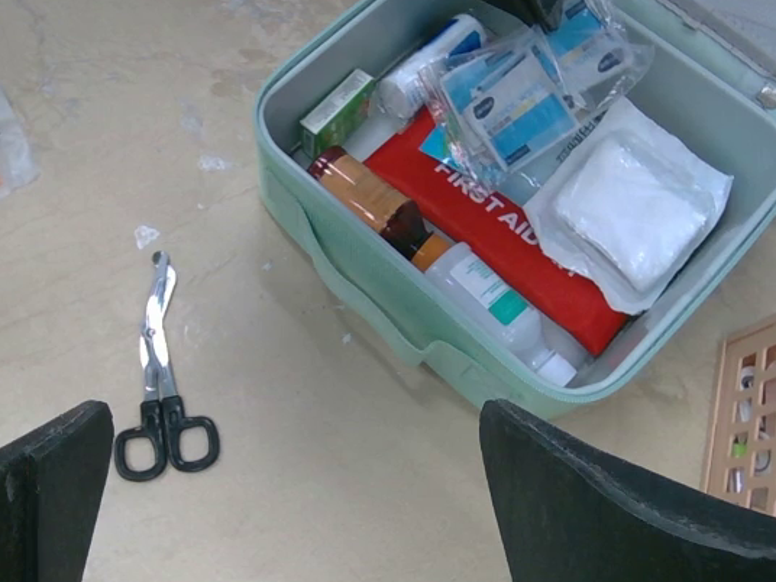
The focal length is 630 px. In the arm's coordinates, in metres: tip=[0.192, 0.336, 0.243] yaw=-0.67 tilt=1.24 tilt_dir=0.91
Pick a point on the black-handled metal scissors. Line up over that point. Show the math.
Black-handled metal scissors: pixel (157, 369)
Going straight down, the gripper lands at: (307, 506)
Gap right in the image ≈ -0.094 m
Gap up in the image ≈ 0.082 m
Image right, in the arm's axes = (cos(yaw), sin(yaw)) = (cos(-0.67), sin(-0.67)) = (0.784, -0.621)
Image up, in the arm's axes = (-sin(yaw), cos(yaw)) = (0.621, 0.784)
Move = gap right × image right + gap up × image up = -0.094 × (0.784, -0.621) + 0.082 × (0.621, 0.784) = (-0.023, 0.123) m
Target = tip + move = (0.192, 0.336) + (-0.023, 0.123) = (0.169, 0.459) m
Length of the move = √((-0.023)² + 0.123²) = 0.125 m
Already lined up (within 0.02 m)? 0.125 ≥ 0.02, so no
